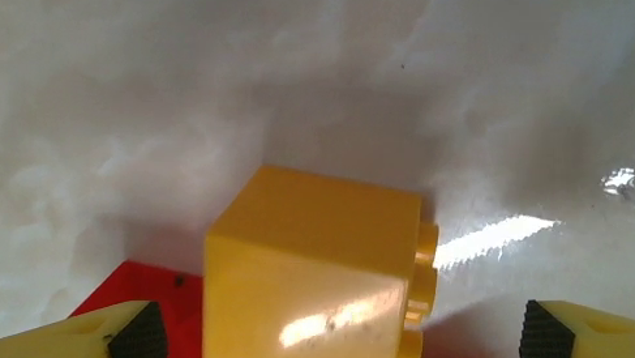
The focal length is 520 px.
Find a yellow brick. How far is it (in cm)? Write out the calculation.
Pixel: (316, 285)
Edge pixels: (205, 263), (432, 306)
Apparent size = √((432 − 205)² + (306 − 263)²) = 231 px
True size ≈ 4.4 cm
Distance = focal length × true size ÷ apparent size = 520 × 4.4 ÷ 231 = 9.9 cm
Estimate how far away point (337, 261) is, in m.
0.09
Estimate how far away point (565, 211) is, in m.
0.11
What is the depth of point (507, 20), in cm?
10.0
